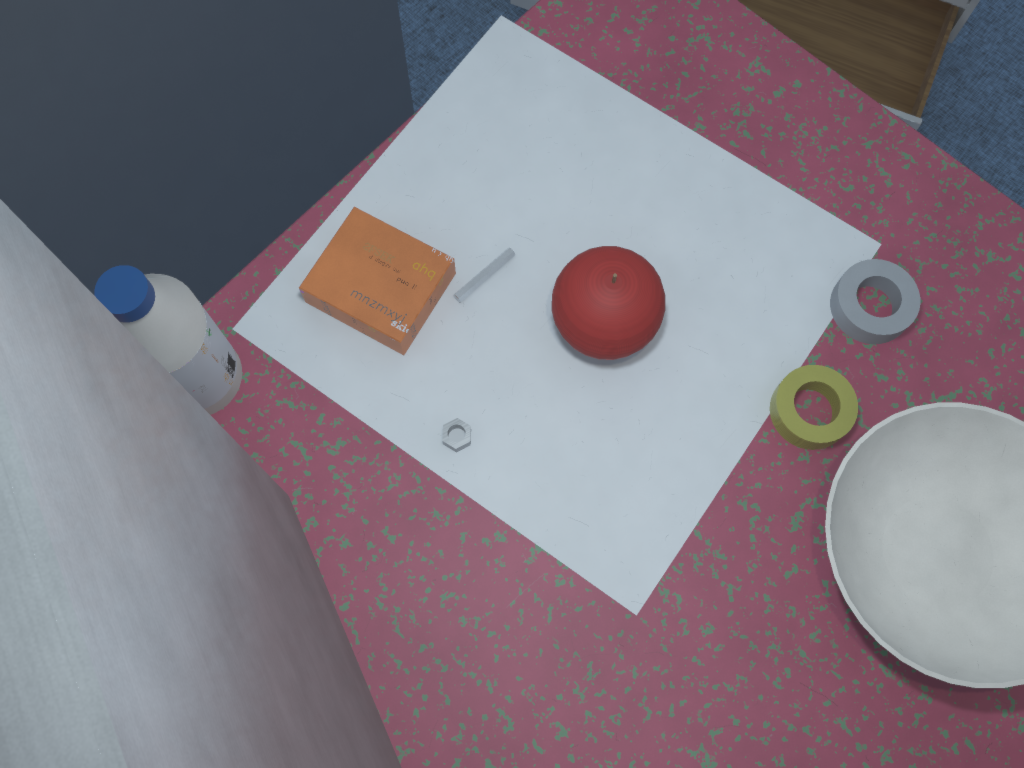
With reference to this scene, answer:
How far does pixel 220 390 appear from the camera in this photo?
692 millimetres

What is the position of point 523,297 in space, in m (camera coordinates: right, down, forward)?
(0.008, -0.063, 0.743)

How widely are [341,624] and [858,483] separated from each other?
13.94 inches

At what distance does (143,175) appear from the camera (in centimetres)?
114.5

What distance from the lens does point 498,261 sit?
0.744 meters

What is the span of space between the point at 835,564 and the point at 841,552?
32 mm

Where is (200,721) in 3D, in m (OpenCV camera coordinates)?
(-0.081, 0.087, 0.264)

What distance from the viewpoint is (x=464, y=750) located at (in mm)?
646

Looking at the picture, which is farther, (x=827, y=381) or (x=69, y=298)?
(x=827, y=381)

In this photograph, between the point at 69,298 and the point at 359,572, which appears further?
the point at 359,572

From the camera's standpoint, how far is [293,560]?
57.6 cm

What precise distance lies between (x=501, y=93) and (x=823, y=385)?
0.332 meters

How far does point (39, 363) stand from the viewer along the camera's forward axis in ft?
0.868

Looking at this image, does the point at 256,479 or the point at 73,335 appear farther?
the point at 256,479

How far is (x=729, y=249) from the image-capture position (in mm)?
756

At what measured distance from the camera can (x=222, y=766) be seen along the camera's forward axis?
26.6cm

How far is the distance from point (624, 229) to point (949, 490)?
29.2 cm
